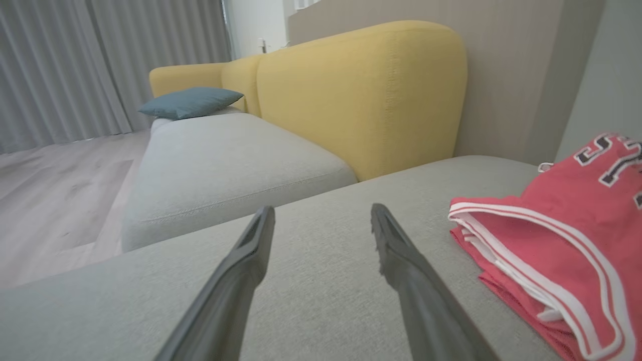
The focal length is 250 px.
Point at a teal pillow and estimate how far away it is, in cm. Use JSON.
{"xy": [194, 102], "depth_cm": 143.3}
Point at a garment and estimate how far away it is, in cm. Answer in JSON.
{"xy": [551, 239], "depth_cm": 21.6}
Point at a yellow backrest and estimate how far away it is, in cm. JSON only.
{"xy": [362, 89], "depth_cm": 62.8}
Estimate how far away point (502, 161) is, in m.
0.576
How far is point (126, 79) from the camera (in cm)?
278.2
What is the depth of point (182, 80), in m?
2.341
